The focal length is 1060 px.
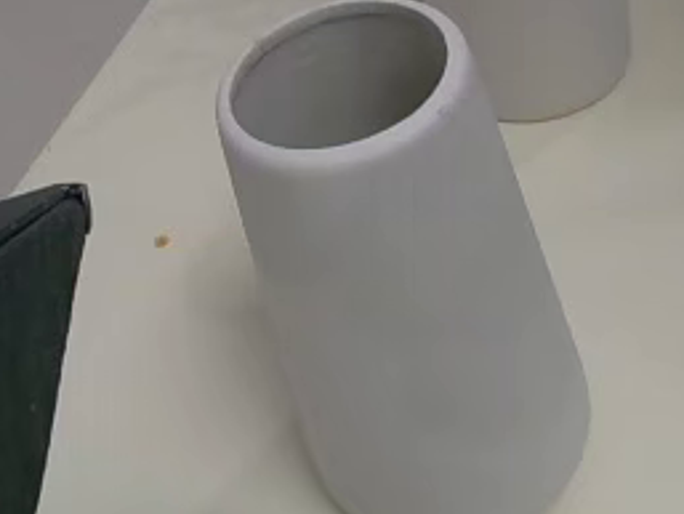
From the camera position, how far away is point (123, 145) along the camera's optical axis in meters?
0.435

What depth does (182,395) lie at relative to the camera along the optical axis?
339mm

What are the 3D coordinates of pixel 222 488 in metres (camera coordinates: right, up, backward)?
(-0.035, -0.067, -0.312)

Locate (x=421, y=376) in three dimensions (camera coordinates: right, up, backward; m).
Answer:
(0.018, -0.027, -0.239)

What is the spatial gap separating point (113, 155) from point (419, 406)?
0.231 metres

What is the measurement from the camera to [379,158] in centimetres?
20.2

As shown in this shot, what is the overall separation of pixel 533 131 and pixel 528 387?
0.484ft

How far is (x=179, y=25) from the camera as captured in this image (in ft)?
1.591

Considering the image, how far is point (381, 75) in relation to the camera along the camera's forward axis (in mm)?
240

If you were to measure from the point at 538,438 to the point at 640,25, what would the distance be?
8.08 inches

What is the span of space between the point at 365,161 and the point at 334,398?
0.072m

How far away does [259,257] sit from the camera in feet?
0.772

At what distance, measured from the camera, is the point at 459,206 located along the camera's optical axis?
0.219m

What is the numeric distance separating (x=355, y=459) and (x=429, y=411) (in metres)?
0.030

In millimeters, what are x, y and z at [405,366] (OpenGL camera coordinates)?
(14, -24, -237)

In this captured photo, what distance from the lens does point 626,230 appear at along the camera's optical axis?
34.1 centimetres

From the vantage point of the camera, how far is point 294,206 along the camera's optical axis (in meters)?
0.212
